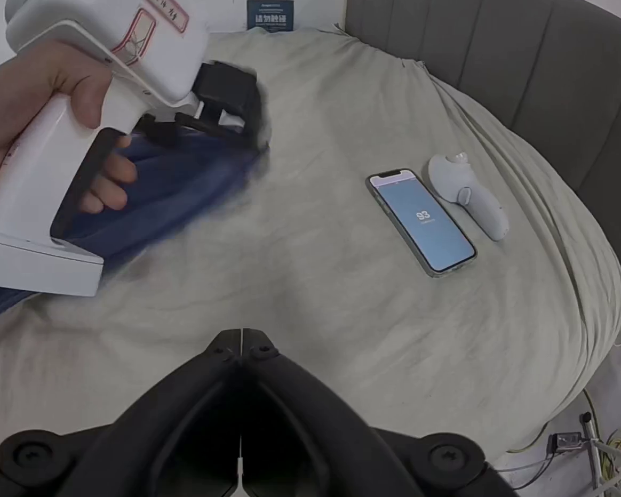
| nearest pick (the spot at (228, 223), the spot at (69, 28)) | the spot at (69, 28) |
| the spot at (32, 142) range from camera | 9.6 cm |
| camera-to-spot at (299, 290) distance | 25.9 cm |
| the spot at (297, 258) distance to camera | 27.9 cm |
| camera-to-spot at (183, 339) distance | 21.3 cm |
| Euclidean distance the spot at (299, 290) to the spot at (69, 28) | 24.5 cm |
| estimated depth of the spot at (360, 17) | 81.2 cm |
